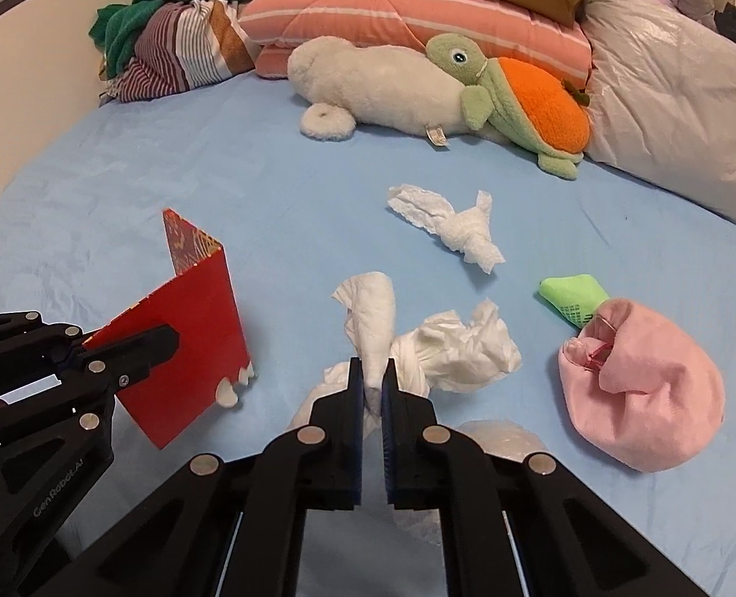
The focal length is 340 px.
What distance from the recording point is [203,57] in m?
0.516

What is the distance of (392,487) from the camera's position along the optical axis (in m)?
0.068

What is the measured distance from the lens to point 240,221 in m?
0.309

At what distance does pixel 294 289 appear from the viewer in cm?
26.3

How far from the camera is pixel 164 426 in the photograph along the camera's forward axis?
15.5 cm

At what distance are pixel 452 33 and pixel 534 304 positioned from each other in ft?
1.218

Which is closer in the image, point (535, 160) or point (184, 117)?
point (535, 160)

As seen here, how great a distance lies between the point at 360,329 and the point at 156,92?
0.828 metres

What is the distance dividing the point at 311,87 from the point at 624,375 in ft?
1.576

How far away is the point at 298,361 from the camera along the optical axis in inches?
9.05

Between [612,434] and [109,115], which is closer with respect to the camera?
[612,434]

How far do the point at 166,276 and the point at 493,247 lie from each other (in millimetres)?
283

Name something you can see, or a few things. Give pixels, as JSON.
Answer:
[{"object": "clear plastic bag", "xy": [497, 440]}]

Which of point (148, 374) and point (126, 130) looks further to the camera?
point (126, 130)

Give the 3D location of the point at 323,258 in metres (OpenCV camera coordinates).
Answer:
(-0.037, -0.033, 0.281)

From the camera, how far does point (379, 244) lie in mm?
290

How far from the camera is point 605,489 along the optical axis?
167 mm

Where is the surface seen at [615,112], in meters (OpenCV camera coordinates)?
(0.330, -0.243, 0.315)
